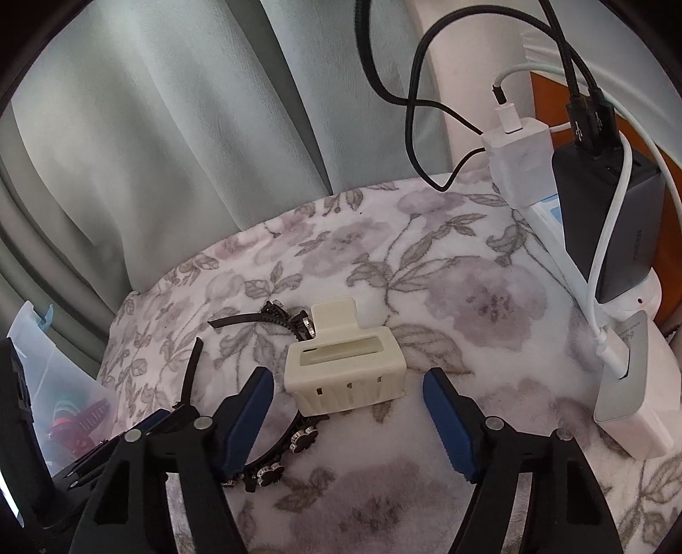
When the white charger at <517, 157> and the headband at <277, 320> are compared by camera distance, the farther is the headband.
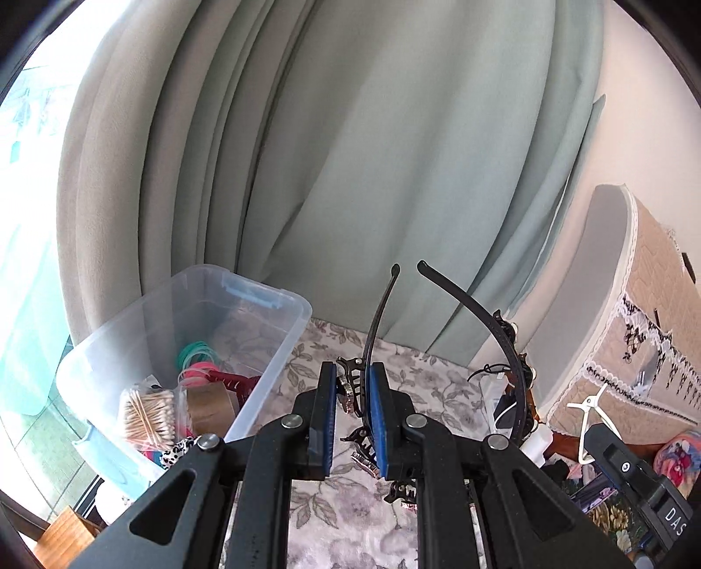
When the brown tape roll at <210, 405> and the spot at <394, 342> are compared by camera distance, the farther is the spot at <394, 342>.
